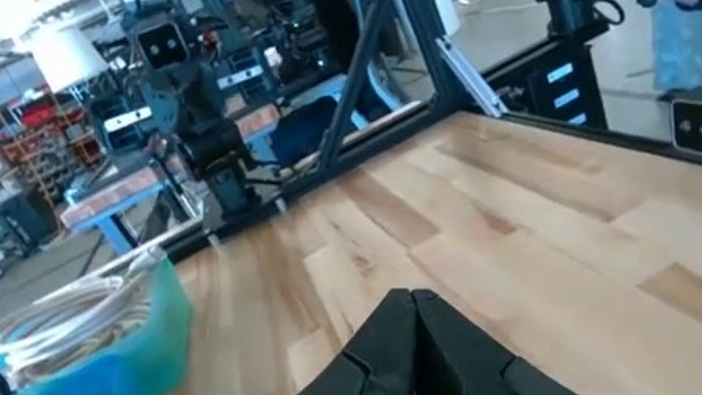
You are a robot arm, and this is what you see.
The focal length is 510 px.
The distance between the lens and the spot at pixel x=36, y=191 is 188.1 in.
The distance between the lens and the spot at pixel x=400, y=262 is 18.3 in.
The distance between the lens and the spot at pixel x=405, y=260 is 18.3 in.
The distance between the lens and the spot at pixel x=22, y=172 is 184.6 in.
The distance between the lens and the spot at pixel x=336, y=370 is 2.7 in.
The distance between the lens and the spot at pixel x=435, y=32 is 29.4 in.
